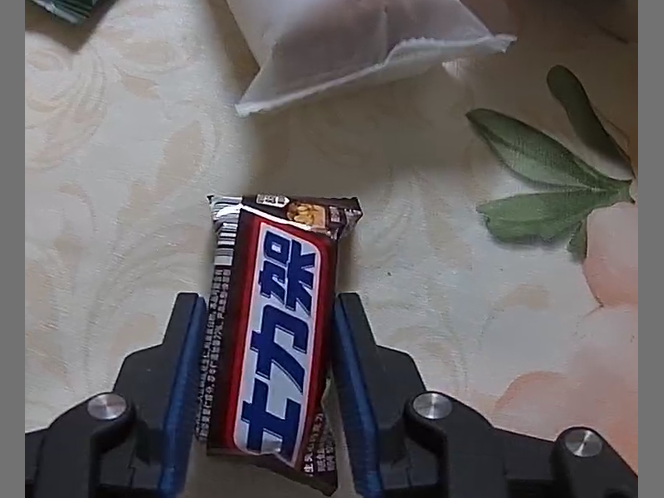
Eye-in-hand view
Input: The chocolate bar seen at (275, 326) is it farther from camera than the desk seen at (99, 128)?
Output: No
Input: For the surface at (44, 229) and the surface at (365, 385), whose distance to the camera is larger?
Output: The surface at (44, 229)
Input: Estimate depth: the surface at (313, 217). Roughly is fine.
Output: ~12 cm
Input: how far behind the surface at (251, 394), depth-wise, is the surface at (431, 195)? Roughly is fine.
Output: ~4 cm
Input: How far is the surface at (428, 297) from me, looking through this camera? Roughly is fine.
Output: ~13 cm
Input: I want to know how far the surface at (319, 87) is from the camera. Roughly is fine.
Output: ~13 cm
